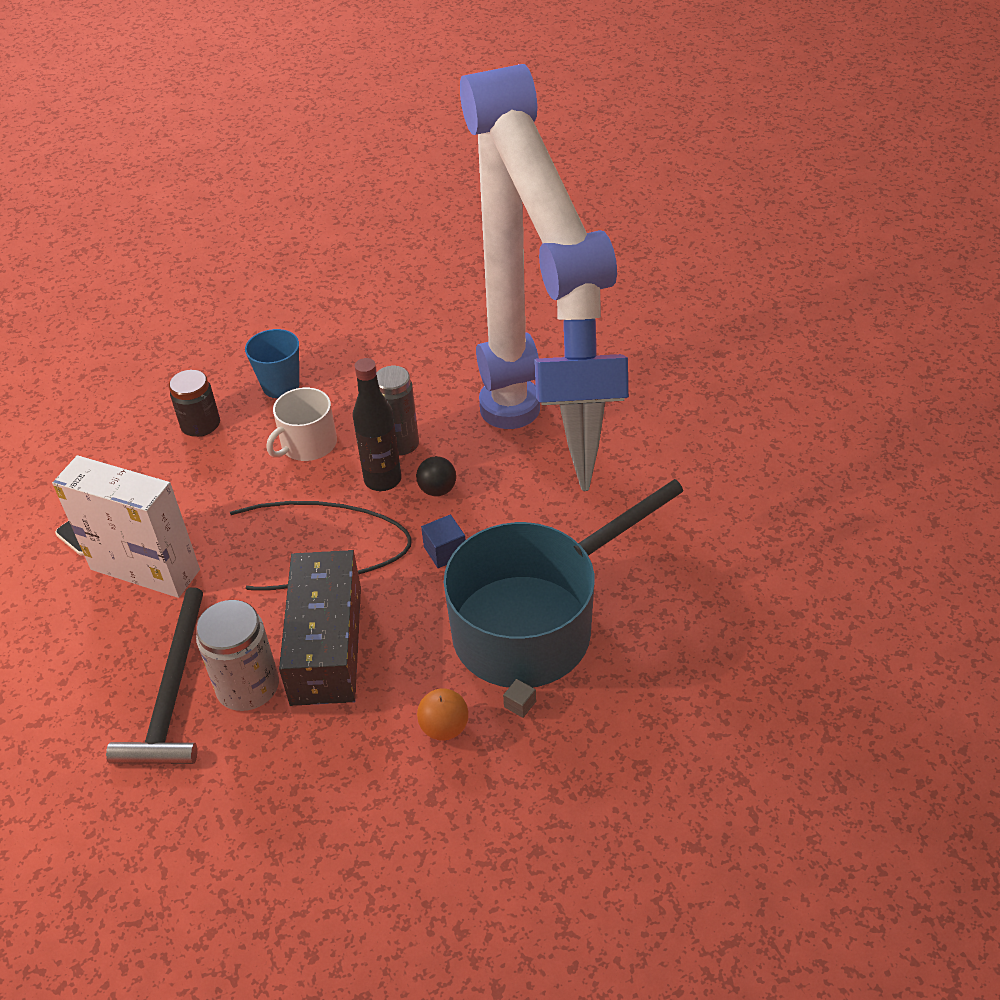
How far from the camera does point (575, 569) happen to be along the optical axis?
1653 millimetres

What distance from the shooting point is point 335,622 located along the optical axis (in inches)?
62.13

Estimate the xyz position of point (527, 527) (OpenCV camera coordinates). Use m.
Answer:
(0.038, 0.038, 1.651)

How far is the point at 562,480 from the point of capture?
1.861 meters

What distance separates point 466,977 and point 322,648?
0.447 metres

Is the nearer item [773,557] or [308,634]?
[308,634]

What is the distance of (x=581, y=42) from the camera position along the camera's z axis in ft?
9.423

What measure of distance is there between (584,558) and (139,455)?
787 mm

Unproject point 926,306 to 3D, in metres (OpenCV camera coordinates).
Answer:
(0.759, -0.345, 2.124)

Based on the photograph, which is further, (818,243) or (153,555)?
(818,243)

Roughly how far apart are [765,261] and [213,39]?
5.153ft

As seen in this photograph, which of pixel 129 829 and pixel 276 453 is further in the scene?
pixel 276 453

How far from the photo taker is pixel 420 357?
2081 mm

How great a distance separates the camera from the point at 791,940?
4.422 ft

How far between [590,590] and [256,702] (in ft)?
1.537

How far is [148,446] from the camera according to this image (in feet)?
6.401

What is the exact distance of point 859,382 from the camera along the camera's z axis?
1992mm

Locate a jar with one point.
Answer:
[194,403]
